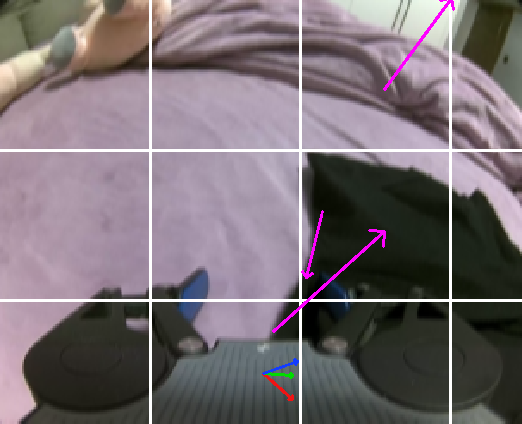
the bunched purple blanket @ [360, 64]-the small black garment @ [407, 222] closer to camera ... small black garment
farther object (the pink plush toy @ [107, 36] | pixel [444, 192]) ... pink plush toy @ [107, 36]
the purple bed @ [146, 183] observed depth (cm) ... 21.6
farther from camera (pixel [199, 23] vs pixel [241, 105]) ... pixel [199, 23]
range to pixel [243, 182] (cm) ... 24.1
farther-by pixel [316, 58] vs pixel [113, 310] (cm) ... 34.9
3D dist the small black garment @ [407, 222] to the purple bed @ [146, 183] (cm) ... 25.0
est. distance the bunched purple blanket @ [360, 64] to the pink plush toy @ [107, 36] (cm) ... 54.2
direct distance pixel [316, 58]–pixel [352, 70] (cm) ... 8.0
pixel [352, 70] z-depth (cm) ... 42.4
